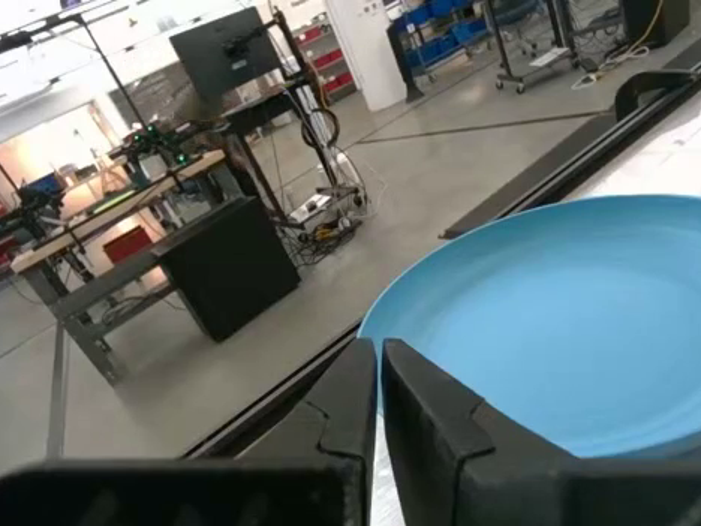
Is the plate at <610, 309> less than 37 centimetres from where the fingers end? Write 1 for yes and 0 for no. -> 1
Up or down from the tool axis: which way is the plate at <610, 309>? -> down
